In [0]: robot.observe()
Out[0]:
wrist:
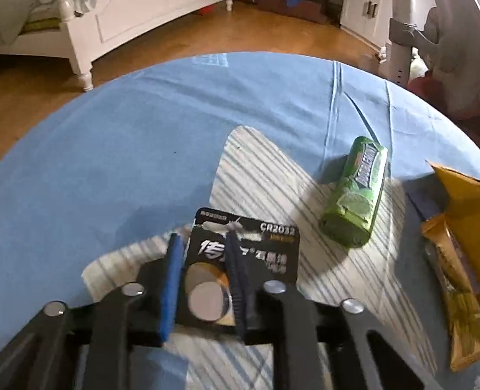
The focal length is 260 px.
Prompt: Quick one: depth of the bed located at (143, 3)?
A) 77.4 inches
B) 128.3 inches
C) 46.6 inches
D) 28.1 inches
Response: C)

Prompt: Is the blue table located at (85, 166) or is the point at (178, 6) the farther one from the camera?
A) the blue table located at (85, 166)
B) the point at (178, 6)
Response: B)

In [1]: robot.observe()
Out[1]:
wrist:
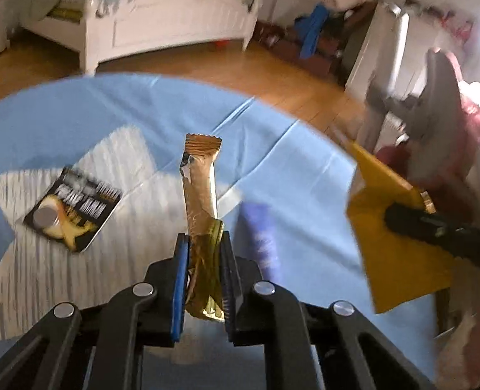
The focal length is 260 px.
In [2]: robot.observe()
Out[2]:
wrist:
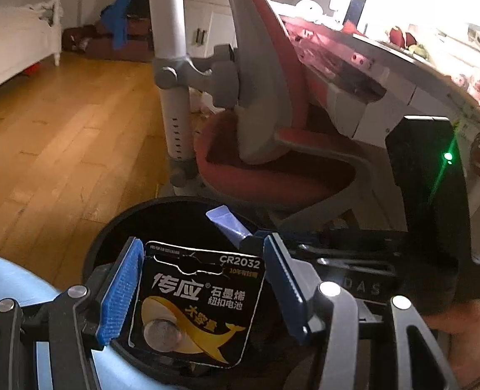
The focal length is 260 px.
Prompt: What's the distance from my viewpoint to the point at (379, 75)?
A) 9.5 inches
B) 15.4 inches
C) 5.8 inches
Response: A)

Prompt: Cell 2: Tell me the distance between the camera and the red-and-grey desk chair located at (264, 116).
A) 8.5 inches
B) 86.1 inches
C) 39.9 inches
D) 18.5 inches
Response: D)

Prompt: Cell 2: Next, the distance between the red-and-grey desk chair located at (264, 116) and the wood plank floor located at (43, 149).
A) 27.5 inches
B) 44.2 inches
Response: B)

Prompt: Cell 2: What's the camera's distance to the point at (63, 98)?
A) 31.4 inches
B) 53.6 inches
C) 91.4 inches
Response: B)

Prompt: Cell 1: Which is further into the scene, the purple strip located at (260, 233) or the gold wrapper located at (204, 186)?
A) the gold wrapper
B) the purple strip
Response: B)

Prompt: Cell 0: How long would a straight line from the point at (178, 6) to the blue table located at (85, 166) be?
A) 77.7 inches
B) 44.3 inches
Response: A)

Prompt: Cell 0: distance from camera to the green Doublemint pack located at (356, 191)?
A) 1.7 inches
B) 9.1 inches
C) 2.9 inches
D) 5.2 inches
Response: D)

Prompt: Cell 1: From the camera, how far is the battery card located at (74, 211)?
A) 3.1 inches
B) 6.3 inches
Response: B)

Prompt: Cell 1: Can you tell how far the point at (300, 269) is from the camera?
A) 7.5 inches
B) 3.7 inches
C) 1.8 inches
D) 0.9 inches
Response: A)

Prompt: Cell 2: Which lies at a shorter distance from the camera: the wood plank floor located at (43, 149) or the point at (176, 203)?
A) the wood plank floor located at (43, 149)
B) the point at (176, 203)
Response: B)

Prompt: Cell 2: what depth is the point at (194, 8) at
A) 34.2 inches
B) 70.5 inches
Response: B)

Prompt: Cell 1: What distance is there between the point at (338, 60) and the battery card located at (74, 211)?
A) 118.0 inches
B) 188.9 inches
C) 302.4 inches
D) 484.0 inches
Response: A)

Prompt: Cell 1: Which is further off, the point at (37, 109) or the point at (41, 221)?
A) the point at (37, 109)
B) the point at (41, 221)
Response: A)

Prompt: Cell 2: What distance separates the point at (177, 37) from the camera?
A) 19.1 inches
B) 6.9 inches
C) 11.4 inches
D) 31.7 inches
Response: A)

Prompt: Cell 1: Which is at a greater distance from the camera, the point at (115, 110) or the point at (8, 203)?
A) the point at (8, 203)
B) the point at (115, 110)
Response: B)

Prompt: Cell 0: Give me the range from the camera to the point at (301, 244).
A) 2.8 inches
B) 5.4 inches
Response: B)

